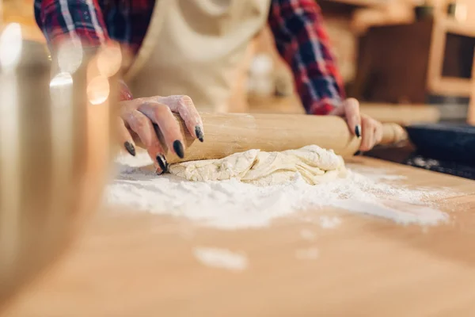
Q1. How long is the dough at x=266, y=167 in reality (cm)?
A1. approx. 20.4 centimeters

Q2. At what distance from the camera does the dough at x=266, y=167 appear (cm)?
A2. approx. 73.5 centimeters

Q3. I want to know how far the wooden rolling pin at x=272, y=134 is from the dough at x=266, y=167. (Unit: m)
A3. approx. 0.068 meters

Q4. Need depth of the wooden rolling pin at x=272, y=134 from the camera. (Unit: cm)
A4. approx. 78.9 centimeters

